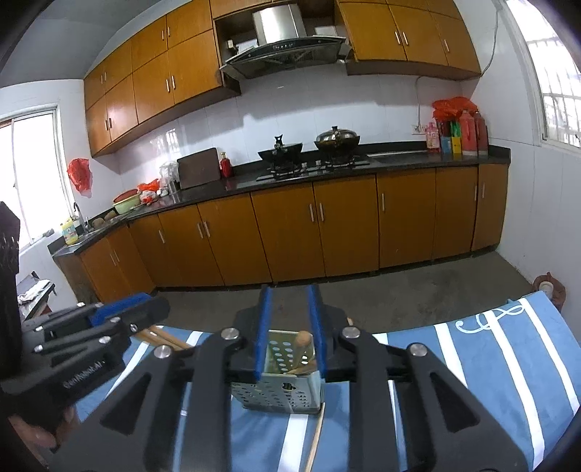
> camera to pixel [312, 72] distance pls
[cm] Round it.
143
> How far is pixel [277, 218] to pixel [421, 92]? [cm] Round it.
164
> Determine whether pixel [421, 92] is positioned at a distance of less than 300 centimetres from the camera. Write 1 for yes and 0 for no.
1
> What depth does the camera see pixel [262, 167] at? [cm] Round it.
180
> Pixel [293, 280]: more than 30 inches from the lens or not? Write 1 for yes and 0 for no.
1
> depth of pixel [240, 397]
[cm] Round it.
26
